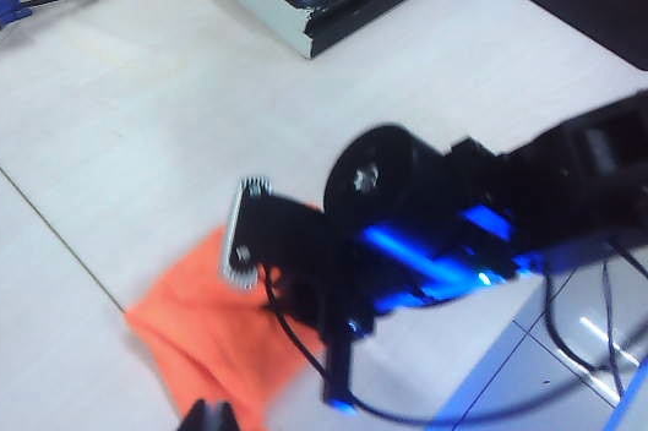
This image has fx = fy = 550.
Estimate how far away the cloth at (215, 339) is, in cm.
42.3
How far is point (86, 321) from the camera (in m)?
0.433
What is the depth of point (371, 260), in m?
0.339
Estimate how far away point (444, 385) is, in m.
0.439
